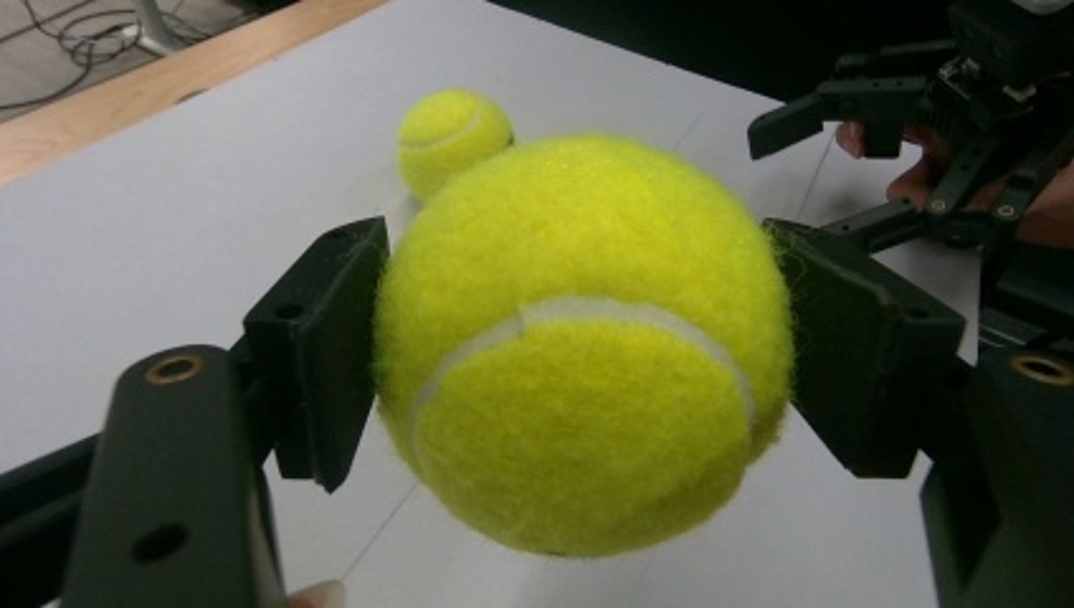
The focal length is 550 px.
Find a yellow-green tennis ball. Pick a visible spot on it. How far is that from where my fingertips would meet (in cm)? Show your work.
Where the fingertips would meet: at (560, 280), depth: about 10.8 cm
Yellow-green tennis ball: at (583, 315), depth: about 7.2 cm
Forward = object depth - fingertip depth = 7.2 - 10.8 = -3.6 cm
Right of the fingertips: about 0.2 cm
Down from the fingertips: about 0.6 cm
Straight-line distance = sqrt(forward^2 + right^2 + down^2) = sqrt((-3.6)^2 + 0.2^2 + 0.6^2) = 3.7 cm
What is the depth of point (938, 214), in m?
0.232
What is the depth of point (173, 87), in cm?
42.1
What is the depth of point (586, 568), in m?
0.201
